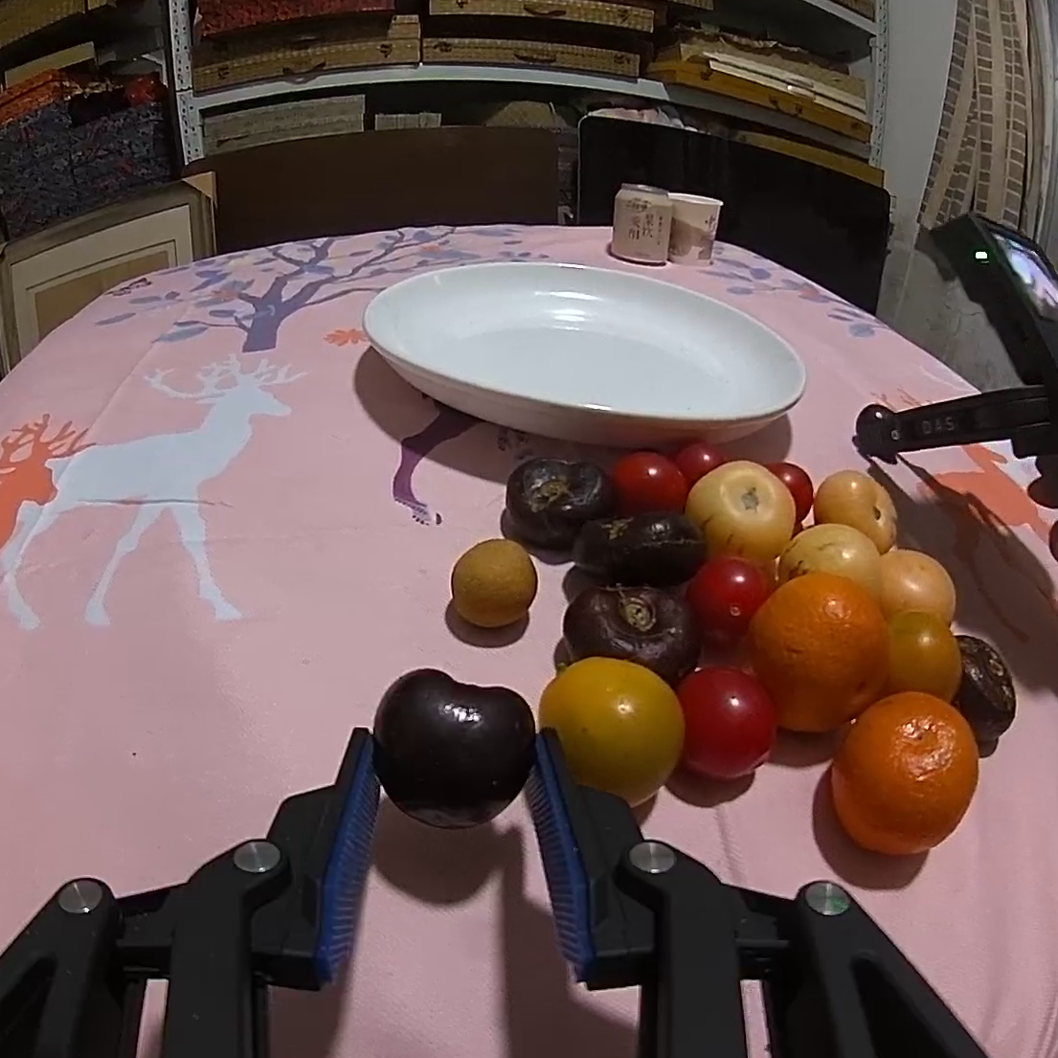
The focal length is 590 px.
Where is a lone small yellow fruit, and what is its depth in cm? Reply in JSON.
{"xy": [495, 582], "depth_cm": 17.7}
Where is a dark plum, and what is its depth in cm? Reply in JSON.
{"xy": [454, 745], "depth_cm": 10.6}
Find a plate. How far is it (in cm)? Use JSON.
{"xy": [586, 355], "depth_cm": 33.1}
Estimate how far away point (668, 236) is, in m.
0.534
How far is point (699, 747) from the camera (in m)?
0.137
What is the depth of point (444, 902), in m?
0.126
